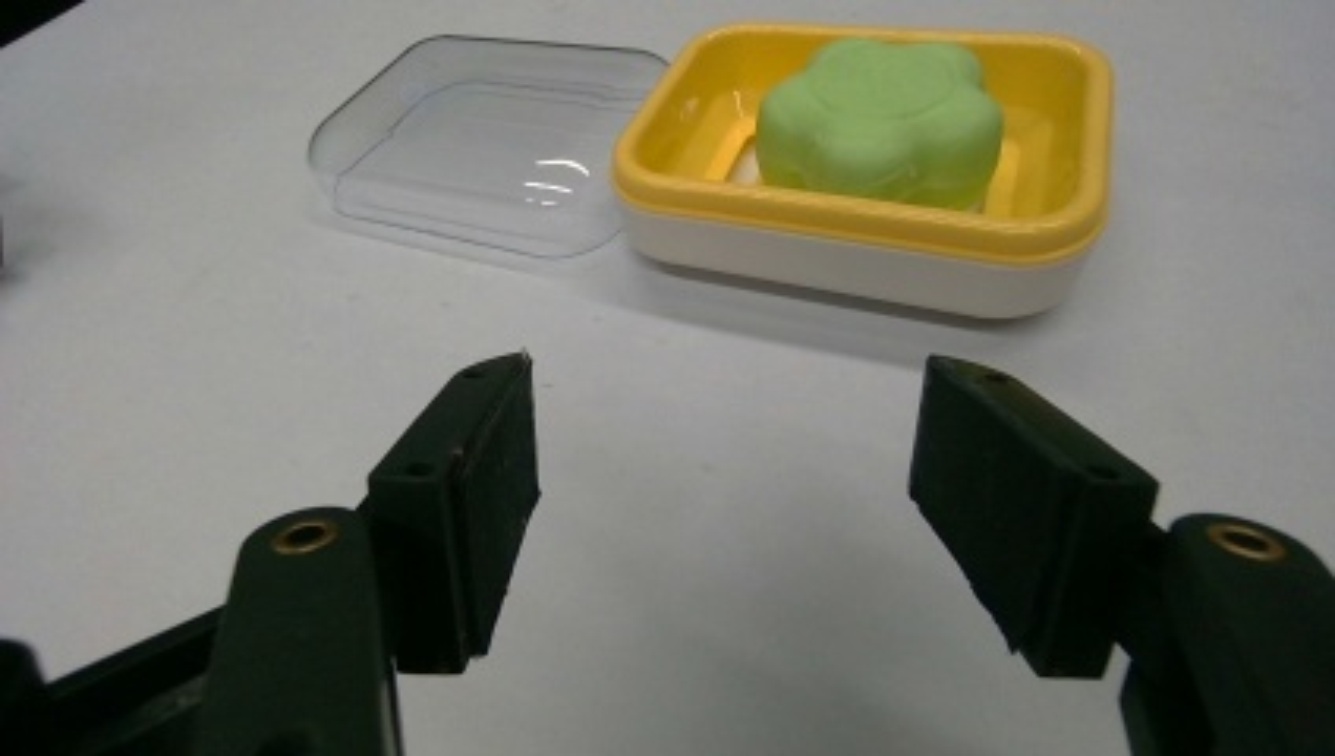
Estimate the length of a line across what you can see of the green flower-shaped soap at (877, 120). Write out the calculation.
Actual size: about 6.1 cm
Endpoints: (761, 113), (1000, 129)
Size in the image = sqrt((1000 - 761)^2 + (129 - 113)^2) = 240 px
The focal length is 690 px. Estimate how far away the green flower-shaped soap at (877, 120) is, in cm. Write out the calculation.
Depth = focal length * actual size / size in the image = 690 * 6.1 / 240 = 17.5 cm
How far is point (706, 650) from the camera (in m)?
0.145
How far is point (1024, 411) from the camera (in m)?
0.082
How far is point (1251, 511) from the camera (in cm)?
14.5
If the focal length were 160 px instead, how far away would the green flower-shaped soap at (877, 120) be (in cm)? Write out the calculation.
Depth = focal length * actual size / size in the image = 160 * 6.1 / 240 = 4.1 cm
